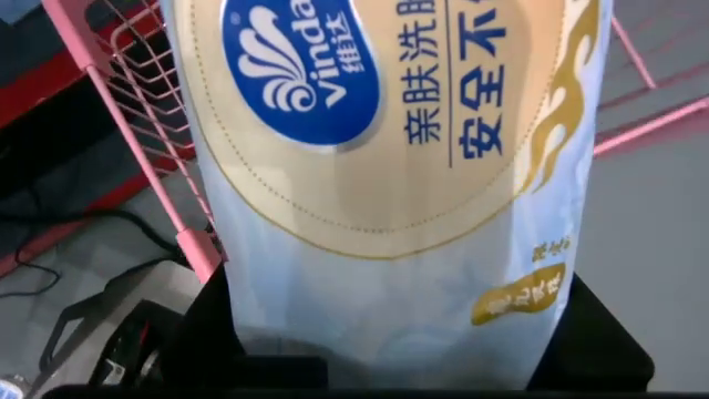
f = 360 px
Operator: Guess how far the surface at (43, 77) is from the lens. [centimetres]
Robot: About 53.7 cm from the camera.
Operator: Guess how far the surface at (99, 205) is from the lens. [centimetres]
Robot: About 95.3 cm from the camera.
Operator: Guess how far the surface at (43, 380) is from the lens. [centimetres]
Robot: About 78.2 cm from the camera.
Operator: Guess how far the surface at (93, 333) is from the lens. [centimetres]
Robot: About 78.3 cm from the camera.
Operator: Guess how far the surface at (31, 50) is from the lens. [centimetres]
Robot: About 52.1 cm from the camera.
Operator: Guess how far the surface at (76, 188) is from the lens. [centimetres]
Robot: About 92.9 cm from the camera.
